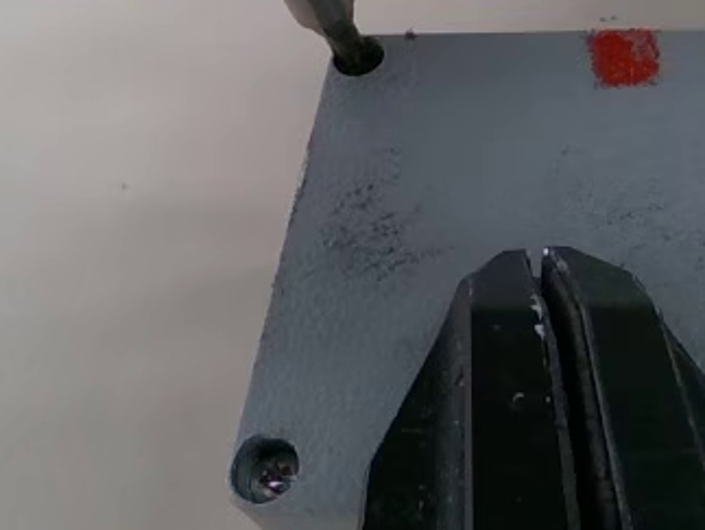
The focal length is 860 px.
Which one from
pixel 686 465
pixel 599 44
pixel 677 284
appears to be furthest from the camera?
pixel 599 44

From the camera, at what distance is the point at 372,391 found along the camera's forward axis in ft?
0.332

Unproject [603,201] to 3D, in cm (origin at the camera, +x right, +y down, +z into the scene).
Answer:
(3.2, -0.8, 10.7)

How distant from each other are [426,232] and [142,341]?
0.088m

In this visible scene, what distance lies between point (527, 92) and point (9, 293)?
127mm

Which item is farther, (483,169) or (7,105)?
(7,105)

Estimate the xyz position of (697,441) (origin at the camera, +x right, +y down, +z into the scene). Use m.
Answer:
(0.027, 0.014, 0.065)

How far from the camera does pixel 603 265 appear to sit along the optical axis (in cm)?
9.4

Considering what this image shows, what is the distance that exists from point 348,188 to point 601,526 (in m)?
0.065

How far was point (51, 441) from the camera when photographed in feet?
0.567

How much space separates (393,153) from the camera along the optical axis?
0.118 m

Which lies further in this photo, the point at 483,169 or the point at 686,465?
the point at 483,169

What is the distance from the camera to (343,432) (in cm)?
10.0

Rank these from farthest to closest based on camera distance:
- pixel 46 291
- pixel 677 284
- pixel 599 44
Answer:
pixel 46 291 > pixel 599 44 > pixel 677 284

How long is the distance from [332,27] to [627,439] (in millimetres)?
79

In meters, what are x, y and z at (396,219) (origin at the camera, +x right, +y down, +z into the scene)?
(0.006, -0.006, 0.113)

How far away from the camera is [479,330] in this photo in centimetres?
8.0

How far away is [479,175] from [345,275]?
0.022 meters

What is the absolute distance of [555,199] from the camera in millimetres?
108

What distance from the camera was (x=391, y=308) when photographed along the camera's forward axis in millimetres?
106

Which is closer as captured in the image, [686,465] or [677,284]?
[686,465]

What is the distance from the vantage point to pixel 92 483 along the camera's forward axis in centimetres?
16.6
